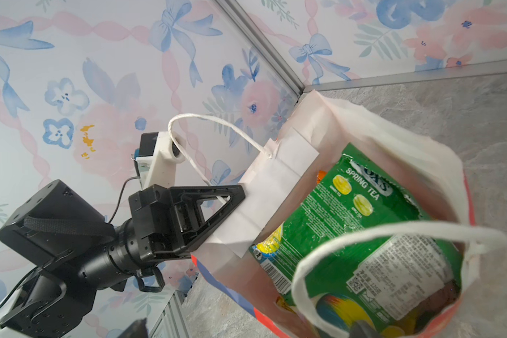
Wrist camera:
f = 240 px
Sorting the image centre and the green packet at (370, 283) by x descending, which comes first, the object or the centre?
The object.

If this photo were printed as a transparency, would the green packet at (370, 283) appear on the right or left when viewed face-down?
Left.

